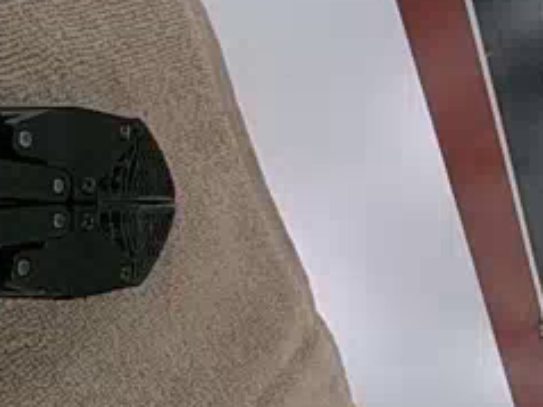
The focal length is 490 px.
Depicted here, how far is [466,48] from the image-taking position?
254.5 cm

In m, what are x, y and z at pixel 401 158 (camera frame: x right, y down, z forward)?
(0.104, -0.037, 0.386)

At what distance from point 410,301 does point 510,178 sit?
284.3cm

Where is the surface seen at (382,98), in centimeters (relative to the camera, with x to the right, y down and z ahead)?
(8.7, -8.1, 37.3)

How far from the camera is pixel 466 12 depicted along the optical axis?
2586mm

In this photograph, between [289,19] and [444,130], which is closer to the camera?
[289,19]

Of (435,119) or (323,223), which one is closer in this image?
(323,223)

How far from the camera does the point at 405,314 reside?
379 mm

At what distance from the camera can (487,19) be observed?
2817 mm

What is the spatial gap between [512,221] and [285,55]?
295.6 cm

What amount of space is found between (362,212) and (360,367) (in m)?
0.108

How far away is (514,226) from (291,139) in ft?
9.775

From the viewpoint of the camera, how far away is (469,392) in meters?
0.447

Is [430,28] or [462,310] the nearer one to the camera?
[462,310]

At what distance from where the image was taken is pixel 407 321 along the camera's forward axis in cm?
38.0

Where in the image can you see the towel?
(119, 376)

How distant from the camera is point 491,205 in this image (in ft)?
8.632

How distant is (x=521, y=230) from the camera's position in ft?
9.727
